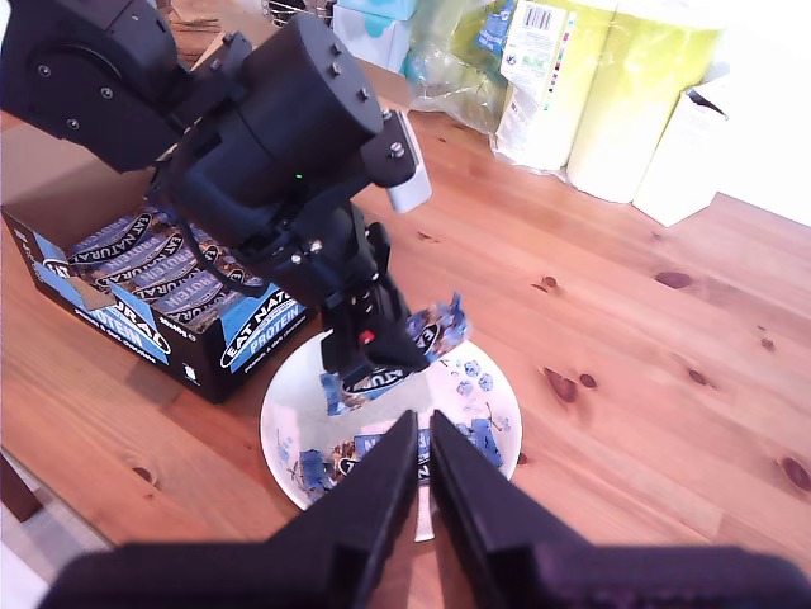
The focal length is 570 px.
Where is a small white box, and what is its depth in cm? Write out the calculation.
Pixel: (678, 152)
Opposite edges: (661, 136), (720, 162)
Span in the image = √((720 - 661)² + (162 - 136)²) = 64 px
Physical span ≈ 7.2 cm
Depth = focal length × physical span / span in the image = 570 × 7.2 / 64 = 64.1 cm
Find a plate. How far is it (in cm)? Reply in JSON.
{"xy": [285, 406], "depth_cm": 43.6}
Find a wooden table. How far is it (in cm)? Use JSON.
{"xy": [634, 357], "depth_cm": 54.1}
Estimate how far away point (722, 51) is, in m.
0.670
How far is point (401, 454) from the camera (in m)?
0.106
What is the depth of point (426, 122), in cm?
82.3
